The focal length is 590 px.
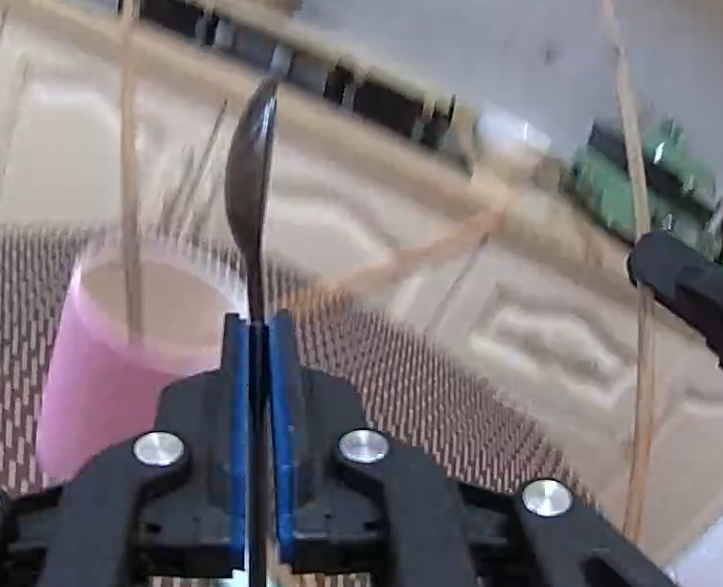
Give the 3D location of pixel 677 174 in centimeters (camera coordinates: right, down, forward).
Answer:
(52.2, -16.3, 84.9)

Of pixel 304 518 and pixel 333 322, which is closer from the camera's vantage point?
pixel 304 518

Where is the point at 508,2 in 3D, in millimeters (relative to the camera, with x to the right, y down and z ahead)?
(346, -611, 1150)

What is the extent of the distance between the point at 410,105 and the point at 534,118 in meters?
0.400

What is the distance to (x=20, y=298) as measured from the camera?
1.125 feet

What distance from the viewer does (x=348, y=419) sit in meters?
0.094

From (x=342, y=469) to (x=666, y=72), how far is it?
4.587ft

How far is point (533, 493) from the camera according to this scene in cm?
7.6

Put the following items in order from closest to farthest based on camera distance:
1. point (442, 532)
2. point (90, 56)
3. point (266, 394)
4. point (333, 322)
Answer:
point (442, 532) → point (266, 394) → point (333, 322) → point (90, 56)

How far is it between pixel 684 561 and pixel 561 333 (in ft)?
2.515

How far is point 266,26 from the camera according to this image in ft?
2.764

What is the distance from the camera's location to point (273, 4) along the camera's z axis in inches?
36.18

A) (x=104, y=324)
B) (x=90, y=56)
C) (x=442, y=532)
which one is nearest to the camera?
(x=442, y=532)

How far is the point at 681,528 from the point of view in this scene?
1052 millimetres

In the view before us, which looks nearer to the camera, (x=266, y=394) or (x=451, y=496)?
(x=451, y=496)

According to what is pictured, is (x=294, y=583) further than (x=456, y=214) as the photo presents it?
No

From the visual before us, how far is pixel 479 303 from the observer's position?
85.0 centimetres

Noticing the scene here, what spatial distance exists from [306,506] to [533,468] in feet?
1.403

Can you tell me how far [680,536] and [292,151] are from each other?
1.122 metres

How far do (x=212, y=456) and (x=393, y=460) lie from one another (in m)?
0.026

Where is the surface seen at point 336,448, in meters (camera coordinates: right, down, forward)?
(-0.003, 0.023, 0.084)

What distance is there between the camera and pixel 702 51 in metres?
1.134

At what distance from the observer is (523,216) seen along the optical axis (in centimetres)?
79.1
